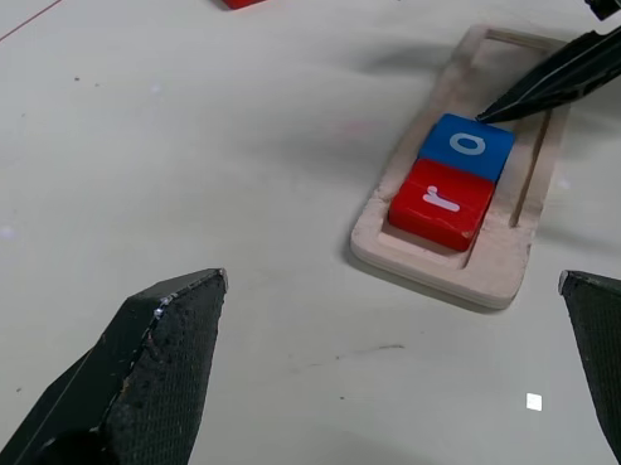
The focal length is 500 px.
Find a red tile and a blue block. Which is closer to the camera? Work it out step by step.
Red tile: pixel (440, 204), depth ~ 17.9 cm
Blue block: pixel (467, 145), depth ~ 20.1 cm
Comparison: 17.9 < 20.1
Closer to the camera: red tile
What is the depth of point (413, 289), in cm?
16.8
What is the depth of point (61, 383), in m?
0.063
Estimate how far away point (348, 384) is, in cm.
14.8
